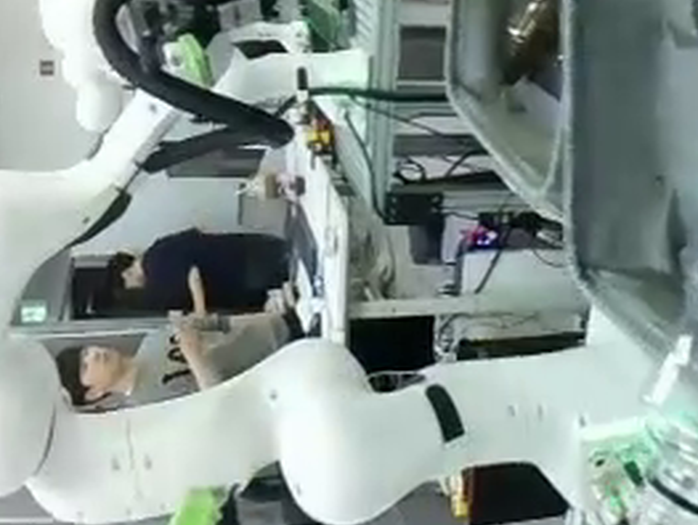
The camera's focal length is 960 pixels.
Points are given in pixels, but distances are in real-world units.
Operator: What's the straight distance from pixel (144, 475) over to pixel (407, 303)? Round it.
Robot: about 1.8 metres
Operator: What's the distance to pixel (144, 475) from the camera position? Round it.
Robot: about 0.9 metres
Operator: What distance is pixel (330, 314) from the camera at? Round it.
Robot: about 2.6 metres
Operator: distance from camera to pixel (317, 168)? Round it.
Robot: about 2.7 metres
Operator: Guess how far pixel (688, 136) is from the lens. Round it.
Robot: about 0.6 metres
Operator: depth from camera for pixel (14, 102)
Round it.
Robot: about 5.3 metres
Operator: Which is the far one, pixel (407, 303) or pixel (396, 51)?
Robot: pixel (407, 303)
